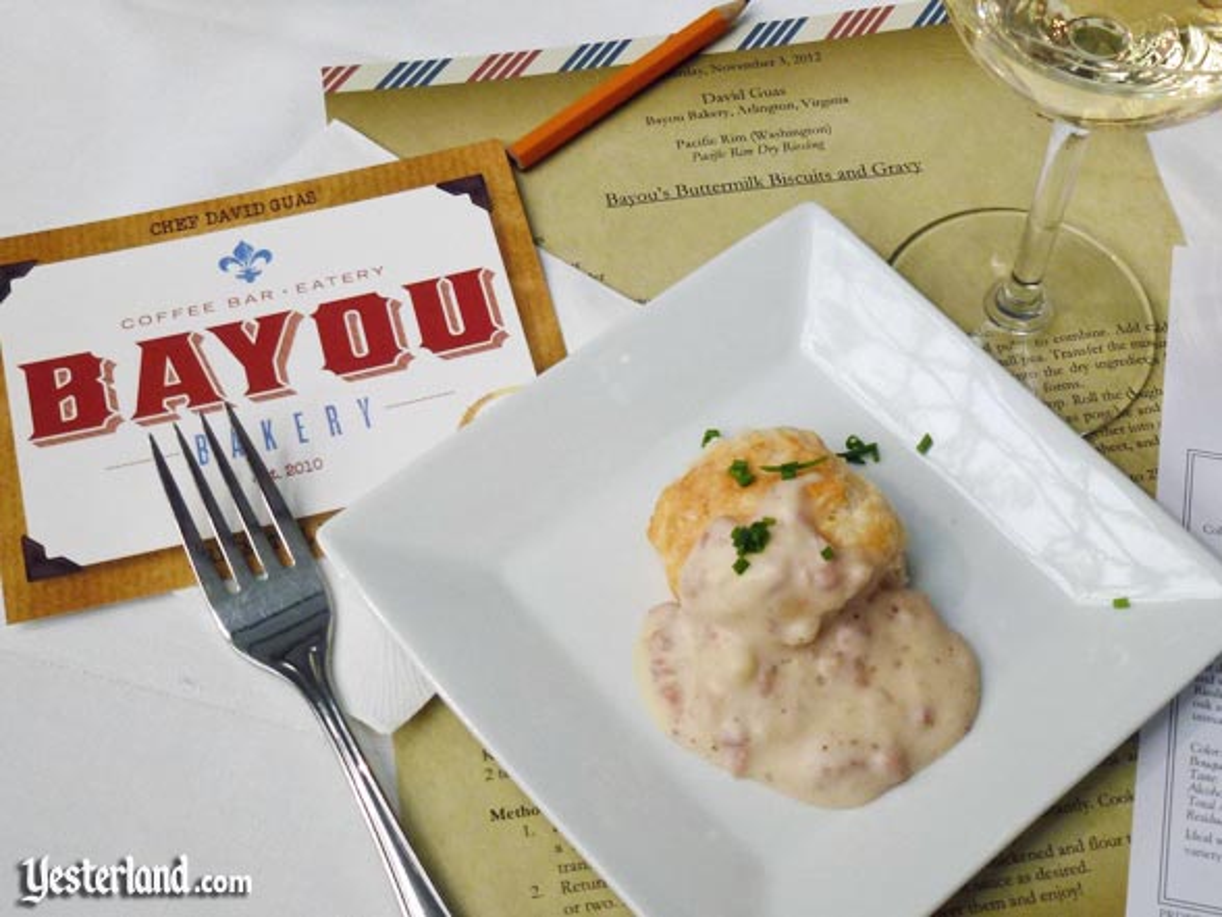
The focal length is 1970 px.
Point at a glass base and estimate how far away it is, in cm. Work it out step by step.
Pixel: (1077, 327)
Endpoints: (923, 229), (1146, 381)
Apparent size = √((1146 − 923)² + (381 − 229)²) = 270 px
True size ≈ 7.9 cm
Depth = focal length × true size / apparent size = 1970 × 7.9 / 270 = 57.6 cm
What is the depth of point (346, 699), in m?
0.514
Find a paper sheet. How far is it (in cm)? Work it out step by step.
Pixel: (678, 248)
Endpoints: (622, 909), (797, 48)
Apparent size = √((797 − 622)² + (909 − 48)²) = 879 px
True size ≈ 26.4 cm
Depth = focal length × true size / apparent size = 1970 × 26.4 / 879 = 59.2 cm
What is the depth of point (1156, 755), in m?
0.509
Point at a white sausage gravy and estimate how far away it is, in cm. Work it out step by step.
Pixel: (803, 664)
Endpoints: (661, 606), (965, 730)
Apparent size = √((965 − 661)² + (730 − 606)²) = 328 px
True size ≈ 8.1 cm
Depth = focal length × true size / apparent size = 1970 × 8.1 / 328 = 48.6 cm
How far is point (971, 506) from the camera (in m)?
0.524
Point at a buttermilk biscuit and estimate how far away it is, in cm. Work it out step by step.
Pixel: (738, 504)
Endpoints: (661, 493), (894, 512)
Apparent size = √((894 − 661)² + (512 − 493)²) = 234 px
True size ≈ 5.9 cm
Depth = focal length × true size / apparent size = 1970 × 5.9 / 234 = 49.7 cm
